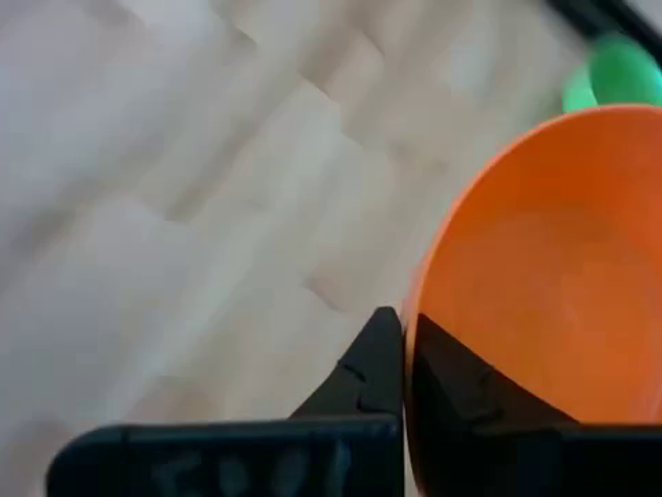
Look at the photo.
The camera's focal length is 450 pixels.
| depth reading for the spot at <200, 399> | 28 centimeters. |
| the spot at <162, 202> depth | 30 centimeters. |
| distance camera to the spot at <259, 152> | 33 centimeters. |
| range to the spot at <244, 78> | 34 centimeters. |
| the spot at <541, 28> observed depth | 46 centimeters. |
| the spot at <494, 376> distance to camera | 7 centimeters. |
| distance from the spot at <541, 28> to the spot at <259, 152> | 35 centimeters. |
